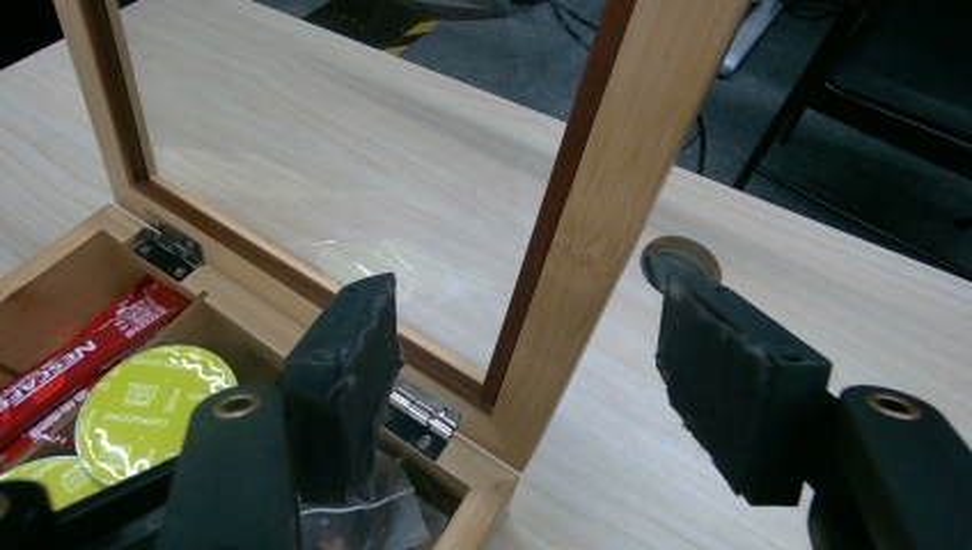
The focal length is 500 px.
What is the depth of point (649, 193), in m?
0.106
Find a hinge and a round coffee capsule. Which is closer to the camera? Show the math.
Hinge: at (170, 250), depth ≈ 22.5 cm
Round coffee capsule: at (147, 395), depth ≈ 18.4 cm
Compare the depths: 18.4 < 22.5
Closer to the camera: round coffee capsule
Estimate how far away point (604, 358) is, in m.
0.277
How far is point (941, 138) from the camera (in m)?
0.727
